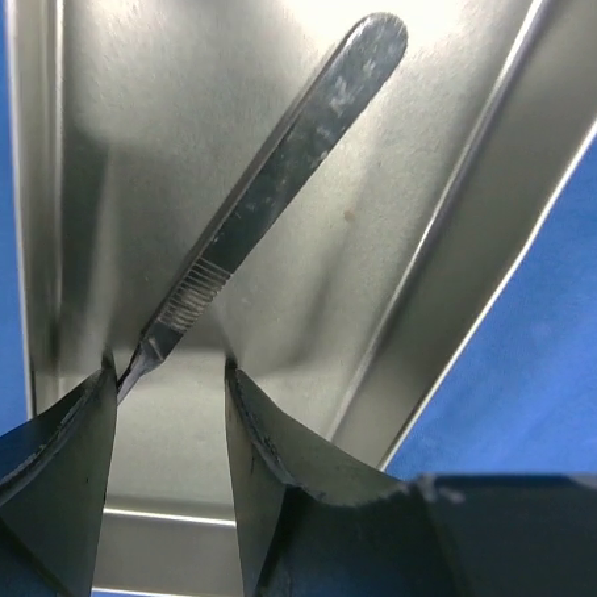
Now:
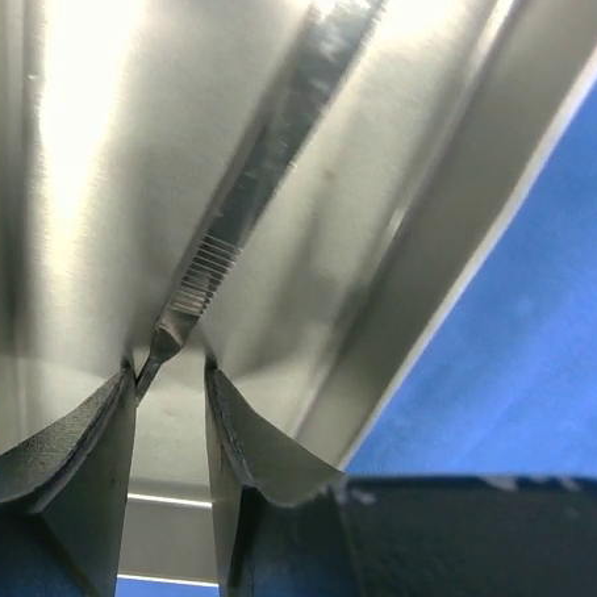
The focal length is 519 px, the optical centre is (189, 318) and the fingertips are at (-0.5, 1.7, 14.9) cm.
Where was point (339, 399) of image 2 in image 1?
[379, 400]
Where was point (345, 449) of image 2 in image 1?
[384, 456]
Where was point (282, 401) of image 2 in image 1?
[313, 403]
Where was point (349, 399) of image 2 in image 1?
[389, 400]
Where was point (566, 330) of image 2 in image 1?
[584, 352]
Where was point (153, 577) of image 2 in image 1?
[162, 594]
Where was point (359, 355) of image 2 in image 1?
[397, 357]
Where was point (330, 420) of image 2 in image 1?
[371, 422]
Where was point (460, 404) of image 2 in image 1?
[484, 423]
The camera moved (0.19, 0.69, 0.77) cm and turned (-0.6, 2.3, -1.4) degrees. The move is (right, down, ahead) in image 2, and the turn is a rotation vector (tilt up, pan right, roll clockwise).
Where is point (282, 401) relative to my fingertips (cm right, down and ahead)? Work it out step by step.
In image 1: (313, 403)
Lens distortion: small
Without the rotation = (313, 403) rotated by (0.6, -2.3, 1.4) degrees = (289, 399)
Disparity in x = 289 - 282 = 7 px, too small to triangulate
Estimated depth: about 15.5 cm
Right of the camera = (x - centre x) * depth / focal length = (282 - 189) * 15.5 / 519 = 2.8 cm
Down from the camera = (y - centre y) * depth / focal length = (401 - 318) * 15.5 / 519 = 2.5 cm
Offset = (right, down, depth) - fingertips = (2.8, 2.5, 15.5) - (-0.5, 1.7, 14.9) = (3.3, 0.8, 0.6) cm
Between the fingers? maybe
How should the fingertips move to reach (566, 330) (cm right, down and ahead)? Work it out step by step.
In image 1: (584, 352)
Lens distortion: small
Without the rotation = (584, 352) rotated by (0.6, -2.3, 1.4) degrees = (551, 355)
Disparity in y = 355 - 330 = 25 px
Pixels from centre = 355 - 318 = 37 px
Depth = (focal length * move down - pixels from centre * move ahead) / disparity = (519 * 0.69 - 37 * 0.77) / 25 = (358.11 - 28.49) / 25 = 329.62 / 25 = 13.2 cm
Right of the camera = (x - centre x) * depth / focal length = (566 - 189) * 13.2 / 519 = 9.6 cm
Down from the camera = (y - centre y) * depth / focal length = (330 - 318) * 13.2 / 519 = 0.3 cm
Offset = (right, down, depth) - fingertips = (9.6, 0.3, 13.2) - (-0.5, 1.7, 14.9) = (10.1, -1.4, -1.7) cm
Between the fingers? no
